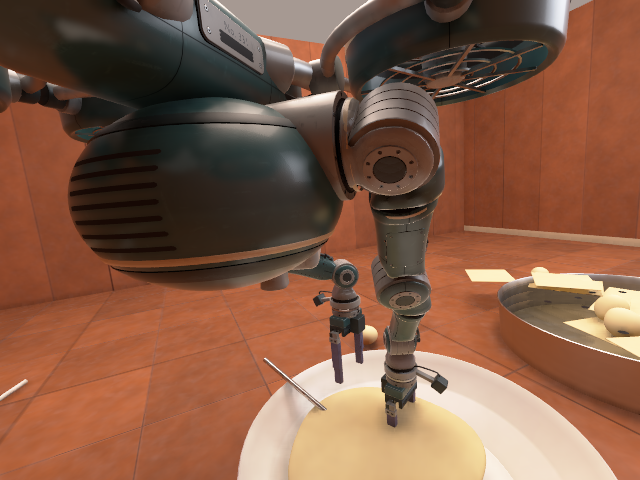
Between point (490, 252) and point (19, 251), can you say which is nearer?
point (19, 251)

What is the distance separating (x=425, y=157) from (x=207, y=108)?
0.191 metres

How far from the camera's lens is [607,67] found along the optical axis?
2251mm

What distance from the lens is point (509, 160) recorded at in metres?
2.999

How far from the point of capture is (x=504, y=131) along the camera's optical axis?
300.5cm

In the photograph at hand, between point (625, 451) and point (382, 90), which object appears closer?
point (382, 90)

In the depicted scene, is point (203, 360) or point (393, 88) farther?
point (203, 360)

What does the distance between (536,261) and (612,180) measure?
1.005m

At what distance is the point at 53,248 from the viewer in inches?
78.51

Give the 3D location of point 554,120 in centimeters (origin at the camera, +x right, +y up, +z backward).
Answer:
(202.8, 103.3, -260.5)

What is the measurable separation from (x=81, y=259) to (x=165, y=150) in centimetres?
239.6

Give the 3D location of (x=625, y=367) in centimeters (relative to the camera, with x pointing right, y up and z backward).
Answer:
(72.6, -30.3, -71.6)

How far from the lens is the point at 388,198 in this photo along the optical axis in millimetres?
317

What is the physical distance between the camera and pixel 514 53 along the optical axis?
0.311 meters

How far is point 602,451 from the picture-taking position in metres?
0.631

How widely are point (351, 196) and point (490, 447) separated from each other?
2.207ft

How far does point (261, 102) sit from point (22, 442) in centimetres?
107.6

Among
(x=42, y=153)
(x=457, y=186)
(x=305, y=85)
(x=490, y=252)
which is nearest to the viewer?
(x=305, y=85)

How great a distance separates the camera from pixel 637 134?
2155 millimetres

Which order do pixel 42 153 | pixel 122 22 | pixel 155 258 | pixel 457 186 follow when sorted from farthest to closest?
pixel 457 186 → pixel 42 153 → pixel 155 258 → pixel 122 22

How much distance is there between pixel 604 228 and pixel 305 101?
10.168ft

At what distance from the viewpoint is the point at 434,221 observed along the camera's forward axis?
3385mm

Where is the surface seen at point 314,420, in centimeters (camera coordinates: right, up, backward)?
(-1.2, -39.9, -66.6)
